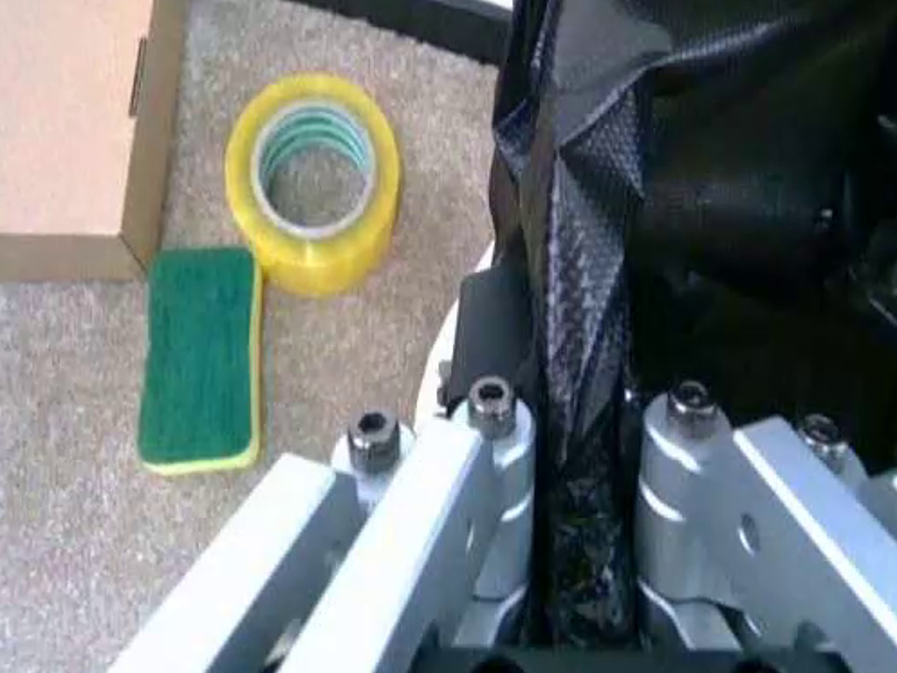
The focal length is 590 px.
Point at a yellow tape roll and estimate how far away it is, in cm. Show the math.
Location: (298, 112)
Endpoints: (226, 184), (397, 184)
Apparent span = 397 − 226 = 171 px
Physical span ≈ 11.9 cm
Distance from the camera = focal length × physical span / apparent span = 590 × 11.9 / 171 = 41.1 cm
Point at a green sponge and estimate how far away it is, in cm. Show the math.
Location: (203, 376)
Endpoints: (147, 361), (258, 361)
Apparent span = 258 − 147 = 111 px
Physical span ≈ 6.7 cm
Distance from the camera = focal length × physical span / apparent span = 590 × 6.7 / 111 = 35.6 cm
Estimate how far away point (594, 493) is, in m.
0.095
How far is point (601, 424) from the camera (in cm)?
9.5
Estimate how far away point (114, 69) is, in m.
0.395
